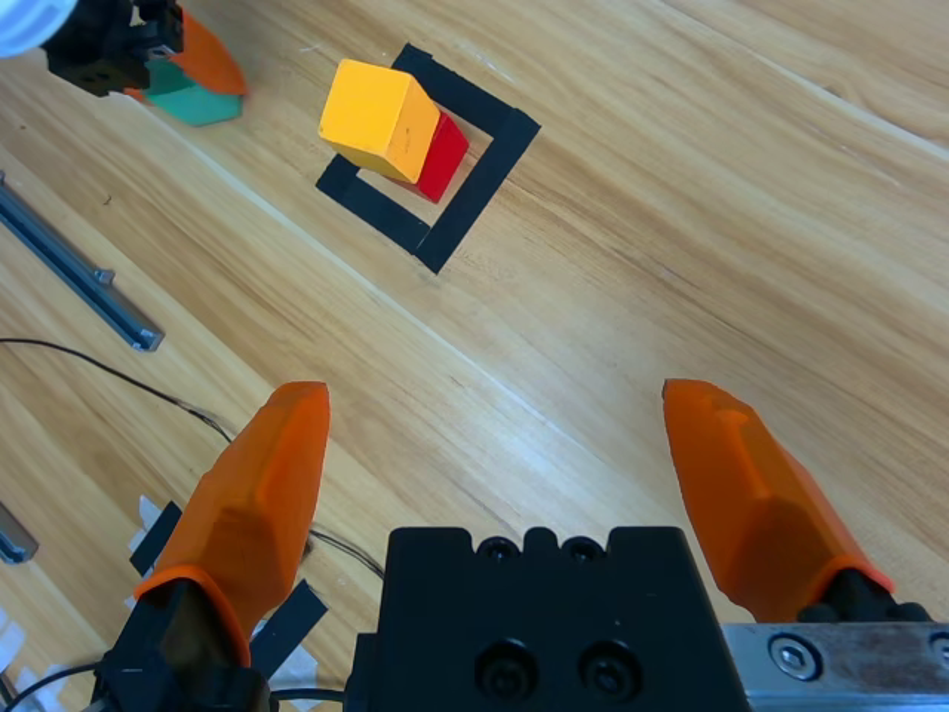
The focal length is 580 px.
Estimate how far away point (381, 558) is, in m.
0.346
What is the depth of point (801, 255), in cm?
28.8
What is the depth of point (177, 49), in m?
0.297
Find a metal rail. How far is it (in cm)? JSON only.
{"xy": [74, 267], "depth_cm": 39.9}
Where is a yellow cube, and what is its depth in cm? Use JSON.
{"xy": [378, 120], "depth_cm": 26.5}
